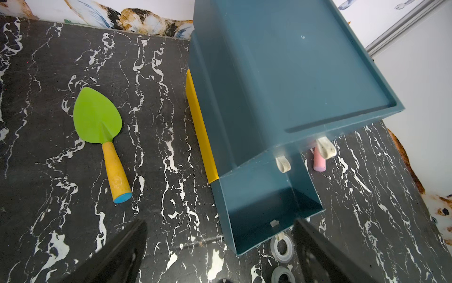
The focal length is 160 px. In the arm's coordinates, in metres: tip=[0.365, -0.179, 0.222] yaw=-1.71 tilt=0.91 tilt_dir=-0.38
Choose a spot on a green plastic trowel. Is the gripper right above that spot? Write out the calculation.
Green plastic trowel: pixel (97, 118)
Spot straight below the gripper: (186, 216)
Offset right in the picture ≈ -0.174 m
Offset up in the picture ≈ 0.156 m
Picture right, in the arm's axes = (cos(yaw), sin(yaw)) = (cos(-1.71), sin(-1.71)) = (-0.139, -0.990)
Picture up, in the arm's axes = (-sin(yaw), cos(yaw)) = (0.990, -0.139)
Move = offset right × picture right + offset up × picture up = -0.174 × (-0.139, -0.990) + 0.156 × (0.990, -0.139) = (0.179, 0.151) m
Goal = tip + move = (0.365, -0.179) + (0.179, 0.151) = (0.544, -0.028) m
Length of the move = √(0.179² + 0.151²) = 0.234 m
Lined up (within 0.02 m)? 0.234 ≥ 0.02, so no
